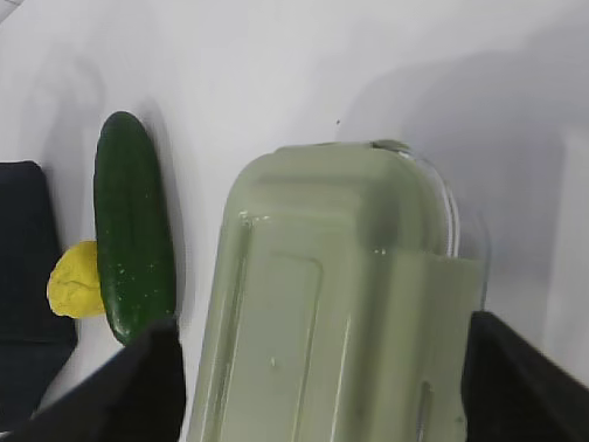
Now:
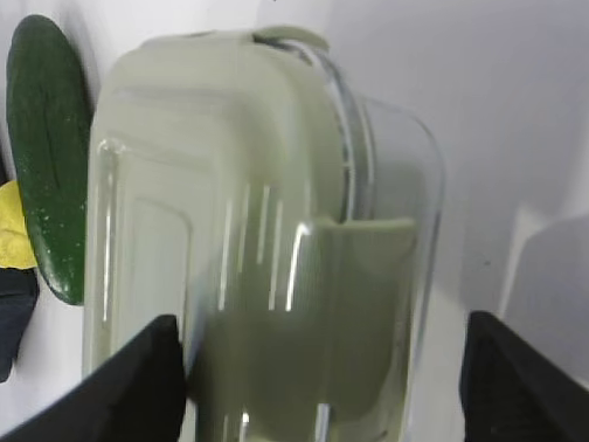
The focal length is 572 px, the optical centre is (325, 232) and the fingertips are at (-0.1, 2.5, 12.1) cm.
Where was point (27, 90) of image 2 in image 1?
[114, 170]
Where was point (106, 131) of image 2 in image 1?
[245, 205]
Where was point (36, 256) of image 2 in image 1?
[106, 303]
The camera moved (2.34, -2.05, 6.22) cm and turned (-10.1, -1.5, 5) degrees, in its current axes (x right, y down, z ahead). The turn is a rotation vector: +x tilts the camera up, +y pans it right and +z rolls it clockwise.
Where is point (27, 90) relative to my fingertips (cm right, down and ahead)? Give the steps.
Same point in image 1: (114, 170)
Lens distortion: small
With the camera's turn undone = (114, 170) rotated by (10.1, 1.5, -5) degrees = (115, 85)
Disparity in x = 115 − 27 = 88 px
Pixels from centre = 115 − 325 = -210 px
Depth = (focal length × move right − pixels from centre × move ahead) / disparity = (572 × 2.34 − (-210) × 6.22) / 88 = (1338.48 − (-1306.2)) / 88 = 2644.68 / 88 = 30.1 cm
Right of the camera ≈ -15.5 cm
Down from the camera ≈ -7.4 cm
Offset = (right, down, depth) − fingertips = (-15.5, -7.4, 30.1) − (-0.1, 2.5, 12.1) = (-15.4, -9.9, 18.0) cm
Between the fingers? no
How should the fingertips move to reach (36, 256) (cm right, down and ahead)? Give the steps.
Same point in image 1: (106, 303)
Lens distortion: small
With the camera's turn undone = (106, 303) rotated by (10.1, 1.5, -5) degrees = (127, 220)
Disparity in x = 127 − 36 = 91 px
Pixels from centre = 127 − 325 = -198 px
Depth = (focal length × move right − pixels from centre × move ahead) / disparity = (572 × 2.34 − (-198) × 6.22) / 91 = (1338.48 − (-1231.56)) / 91 = 2570.04 / 91 = 28.2 cm
Right of the camera = (x − centre x) × depth / focal length = (36 − 325) × 28.2 / 572 = -14.2 cm
Down from the camera = (y − centre y) × depth / focal length = (256 − 232) × 28.2 / 572 = 1.2 cm
Offset = (right, down, depth) − fingertips = (-14.2, 1.2, 28.2) − (-0.1, 2.5, 12.1) = (-14.1, -1.3, 16.1) cm
Between the fingers? no
